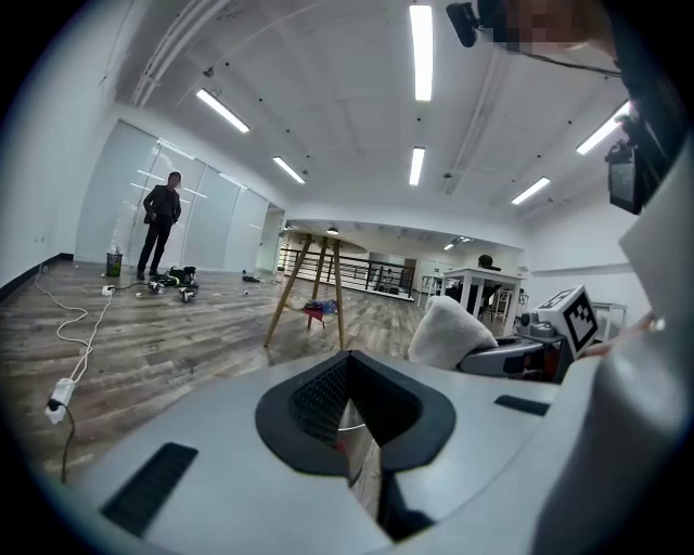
- I need to know: is the bin at (350, 422) over 0.67 feet from the camera? Reply YES or NO.
= YES.
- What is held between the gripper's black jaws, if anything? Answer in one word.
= Nothing
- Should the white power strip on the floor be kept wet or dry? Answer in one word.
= Dry
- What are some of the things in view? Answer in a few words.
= Power strip, wooden legs, white table, ceiling lights
- What is the depth value of the point at (290, 133), in feet? Leave out the unit.
= 10.8
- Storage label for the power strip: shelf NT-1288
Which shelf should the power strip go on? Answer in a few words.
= Shelf NT-1288
